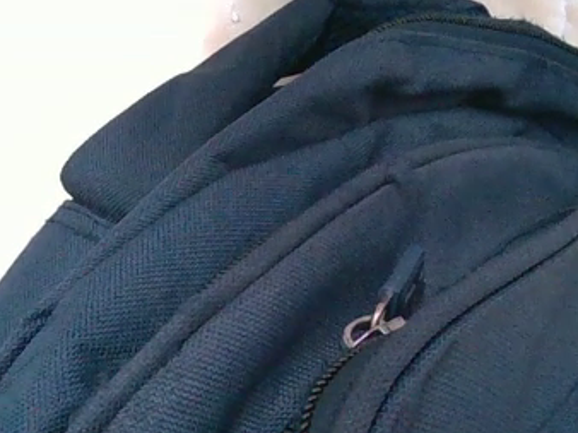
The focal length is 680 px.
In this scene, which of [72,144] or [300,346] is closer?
[300,346]

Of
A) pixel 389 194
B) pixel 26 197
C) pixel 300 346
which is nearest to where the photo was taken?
pixel 300 346

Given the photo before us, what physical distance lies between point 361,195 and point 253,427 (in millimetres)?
58

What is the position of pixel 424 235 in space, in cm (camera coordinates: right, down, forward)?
(3.2, 0.4, 15.6)

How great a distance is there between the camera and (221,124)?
0.182 meters

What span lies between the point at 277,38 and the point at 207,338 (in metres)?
0.111

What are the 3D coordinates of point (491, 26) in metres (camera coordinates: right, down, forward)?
(0.059, -0.055, 0.197)

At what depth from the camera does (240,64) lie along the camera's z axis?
0.192m

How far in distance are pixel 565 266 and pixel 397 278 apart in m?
0.048

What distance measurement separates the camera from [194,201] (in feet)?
0.472

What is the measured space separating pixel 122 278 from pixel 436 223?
0.241ft

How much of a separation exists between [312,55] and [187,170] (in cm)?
7.8

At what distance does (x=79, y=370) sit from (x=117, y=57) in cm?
14.8

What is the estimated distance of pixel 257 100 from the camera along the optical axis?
191 millimetres

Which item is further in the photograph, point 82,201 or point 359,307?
point 82,201

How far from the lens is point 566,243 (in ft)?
0.554

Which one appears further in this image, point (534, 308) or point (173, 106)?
point (173, 106)

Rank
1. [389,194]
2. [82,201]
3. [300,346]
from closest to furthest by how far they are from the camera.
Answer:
[300,346]
[389,194]
[82,201]

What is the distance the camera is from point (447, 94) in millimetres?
190

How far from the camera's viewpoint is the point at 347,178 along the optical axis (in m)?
0.160

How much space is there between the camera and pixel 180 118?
18.1 centimetres

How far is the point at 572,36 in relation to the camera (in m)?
0.331

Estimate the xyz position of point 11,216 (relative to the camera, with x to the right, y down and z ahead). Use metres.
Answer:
(-0.085, 0.000, 0.210)
